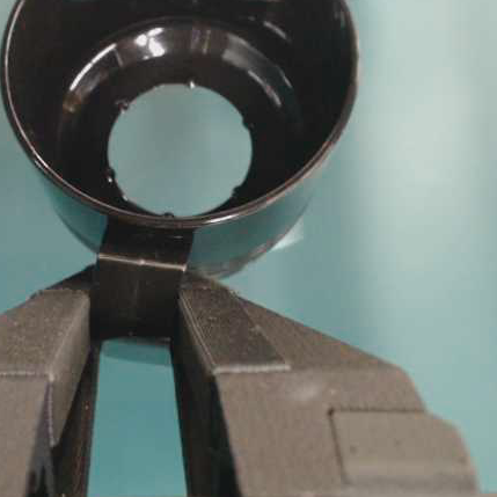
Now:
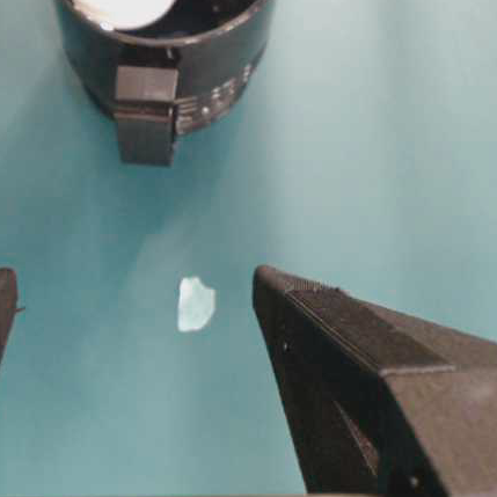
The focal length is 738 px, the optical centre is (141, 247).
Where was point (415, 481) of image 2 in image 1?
on the gripper
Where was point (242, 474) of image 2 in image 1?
out of view
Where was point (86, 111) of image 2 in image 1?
hidden
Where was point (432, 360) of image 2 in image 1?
on the gripper
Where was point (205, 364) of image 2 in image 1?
out of view
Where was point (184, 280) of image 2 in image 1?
hidden
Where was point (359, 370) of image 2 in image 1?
on the gripper
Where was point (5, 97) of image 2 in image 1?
hidden
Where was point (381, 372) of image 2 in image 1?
on the gripper
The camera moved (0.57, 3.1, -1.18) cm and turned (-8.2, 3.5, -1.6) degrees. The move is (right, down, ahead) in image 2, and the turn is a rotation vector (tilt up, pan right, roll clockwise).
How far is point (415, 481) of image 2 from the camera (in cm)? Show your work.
Same point in image 1: it moves with the camera, so can't triangulate
Depth by eye ≈ 8.9 cm
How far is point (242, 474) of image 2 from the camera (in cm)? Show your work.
Same point in image 1: out of view, so can't triangulate
Depth by eye ≈ 23.0 cm
